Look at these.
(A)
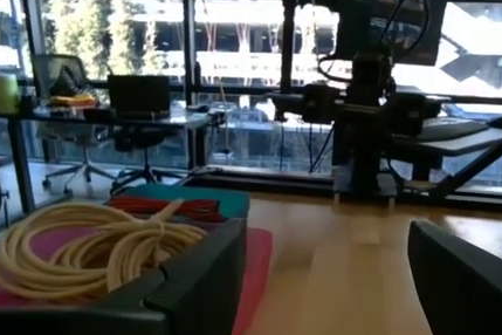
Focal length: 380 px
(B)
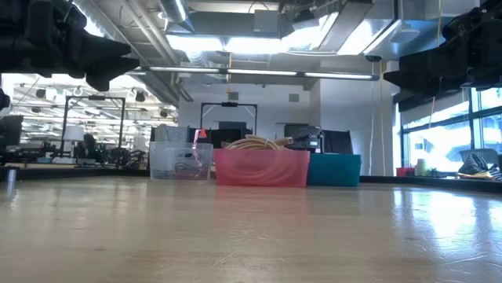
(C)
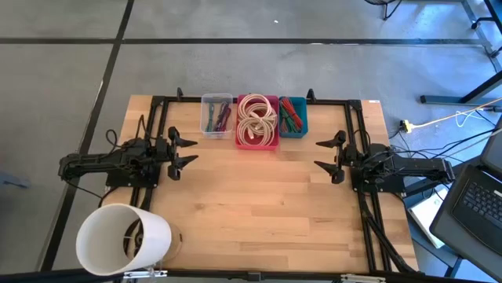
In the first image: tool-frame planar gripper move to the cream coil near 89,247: left: 23 cm; down: 16 cm
